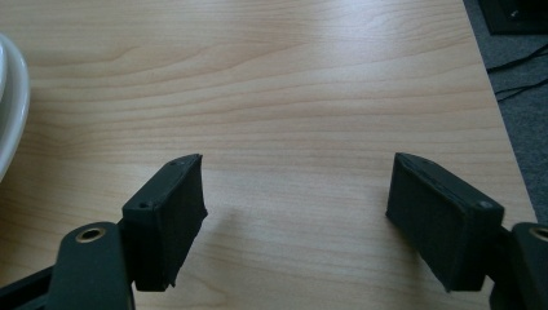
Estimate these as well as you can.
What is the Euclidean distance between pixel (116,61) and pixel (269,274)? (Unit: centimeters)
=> 16.1
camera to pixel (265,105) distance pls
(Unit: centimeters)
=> 14.3
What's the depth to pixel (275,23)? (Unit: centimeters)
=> 17.7
